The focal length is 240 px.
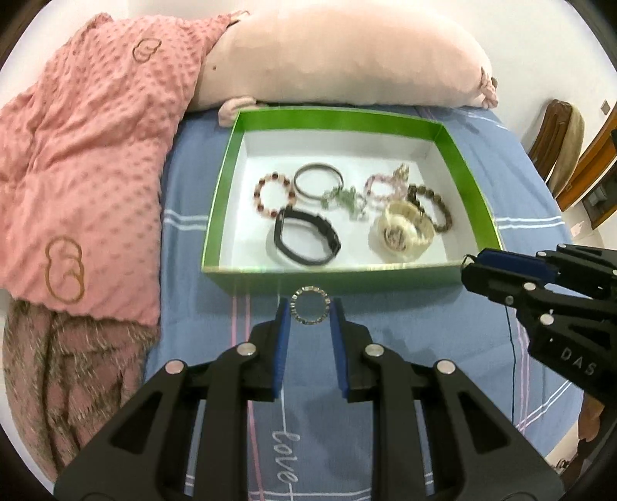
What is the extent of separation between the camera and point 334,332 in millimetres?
102

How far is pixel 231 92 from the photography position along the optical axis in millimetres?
313

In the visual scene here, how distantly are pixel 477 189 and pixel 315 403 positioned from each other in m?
0.279

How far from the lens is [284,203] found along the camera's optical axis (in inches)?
10.79

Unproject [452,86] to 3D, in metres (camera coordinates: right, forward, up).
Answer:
(0.268, 0.306, 0.298)

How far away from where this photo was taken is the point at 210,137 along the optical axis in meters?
0.330

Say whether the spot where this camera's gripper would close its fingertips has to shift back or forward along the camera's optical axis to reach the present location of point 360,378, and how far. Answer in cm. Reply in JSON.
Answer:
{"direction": "back", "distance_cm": 6.2}

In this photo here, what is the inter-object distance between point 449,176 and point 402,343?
215 mm

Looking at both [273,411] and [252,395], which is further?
[273,411]

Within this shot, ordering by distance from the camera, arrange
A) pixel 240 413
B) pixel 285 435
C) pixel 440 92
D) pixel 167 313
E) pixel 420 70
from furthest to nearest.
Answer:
pixel 440 92, pixel 420 70, pixel 167 313, pixel 285 435, pixel 240 413

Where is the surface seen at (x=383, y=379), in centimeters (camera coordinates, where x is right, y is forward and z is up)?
(2.4, 6.3, -4.2)

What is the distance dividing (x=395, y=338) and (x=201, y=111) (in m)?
0.474

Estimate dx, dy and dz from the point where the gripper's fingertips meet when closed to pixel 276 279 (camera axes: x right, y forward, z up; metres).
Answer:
(-0.024, 0.052, 0.009)

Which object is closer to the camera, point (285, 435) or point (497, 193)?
point (285, 435)

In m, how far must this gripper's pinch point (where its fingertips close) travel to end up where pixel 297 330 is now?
0.099

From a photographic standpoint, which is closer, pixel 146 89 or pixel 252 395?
pixel 252 395

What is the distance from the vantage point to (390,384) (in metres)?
0.060

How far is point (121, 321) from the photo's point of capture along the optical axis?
0.580ft

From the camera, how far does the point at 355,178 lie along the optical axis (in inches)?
11.59

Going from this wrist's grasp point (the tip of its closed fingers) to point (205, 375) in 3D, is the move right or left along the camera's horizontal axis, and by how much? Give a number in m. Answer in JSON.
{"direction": "left", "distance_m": 0.036}

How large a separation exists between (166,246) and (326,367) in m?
0.215

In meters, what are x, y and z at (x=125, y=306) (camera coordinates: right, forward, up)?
(-0.171, 0.169, -0.057)

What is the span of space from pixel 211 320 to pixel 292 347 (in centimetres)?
8.5

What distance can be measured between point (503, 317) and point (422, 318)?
131 millimetres

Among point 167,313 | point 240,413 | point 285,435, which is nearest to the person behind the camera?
point 240,413

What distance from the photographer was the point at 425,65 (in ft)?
0.919

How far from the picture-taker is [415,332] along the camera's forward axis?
0.216 meters
